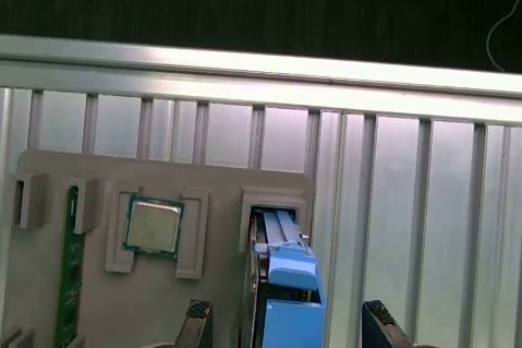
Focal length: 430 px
To pick up the square chip at pixel (153, 228), how wide is it across? Use centimeters.
4 centimeters
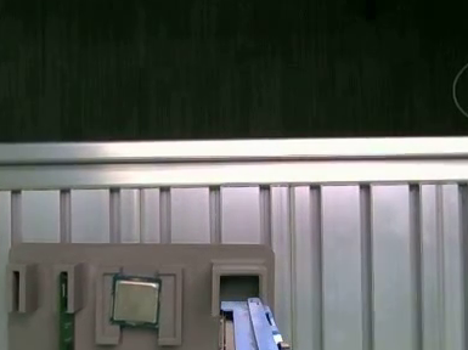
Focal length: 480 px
To pick up the processor chip at pixel (136, 294), how wide is it across? Use centimeters.
3 centimeters
